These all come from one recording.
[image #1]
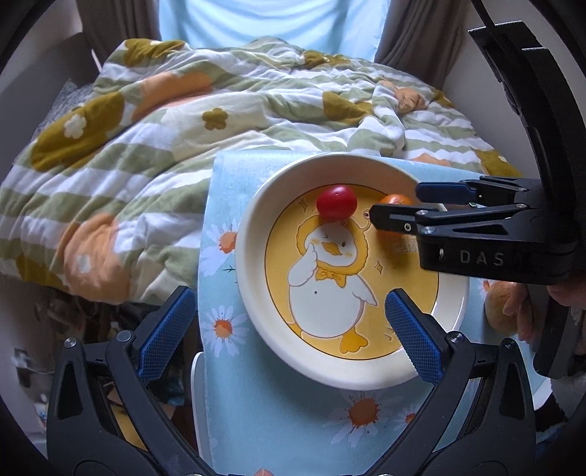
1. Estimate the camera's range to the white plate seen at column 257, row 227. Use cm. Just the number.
16.8
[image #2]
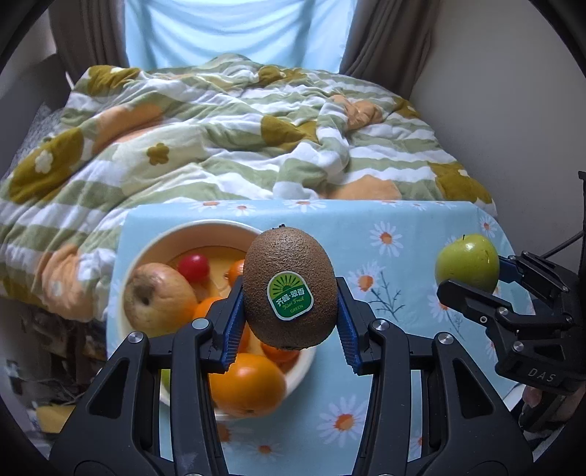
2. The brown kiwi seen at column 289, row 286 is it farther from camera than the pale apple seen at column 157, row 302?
No.
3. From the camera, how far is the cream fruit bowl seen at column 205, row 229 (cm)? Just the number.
23.0
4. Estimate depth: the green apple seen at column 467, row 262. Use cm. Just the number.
11.0
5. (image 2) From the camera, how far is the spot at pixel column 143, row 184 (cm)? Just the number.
49.7
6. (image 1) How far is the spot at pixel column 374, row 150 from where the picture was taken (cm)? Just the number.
42.6
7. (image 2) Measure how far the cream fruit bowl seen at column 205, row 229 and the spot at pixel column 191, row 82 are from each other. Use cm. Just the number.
69.5
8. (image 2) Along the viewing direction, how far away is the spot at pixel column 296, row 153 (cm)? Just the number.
51.3
